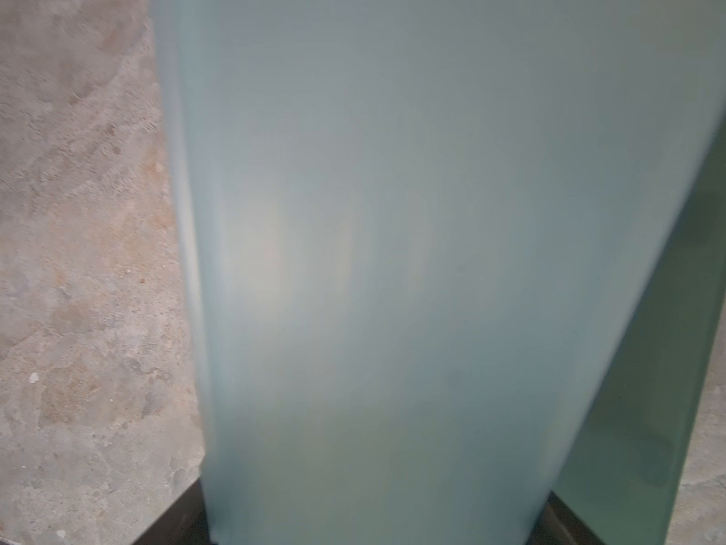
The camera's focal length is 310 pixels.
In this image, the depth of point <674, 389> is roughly 14.4 cm.
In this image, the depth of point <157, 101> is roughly 20.3 cm.
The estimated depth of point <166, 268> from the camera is 20.3 cm.
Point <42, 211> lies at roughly 22.2 cm from the camera.
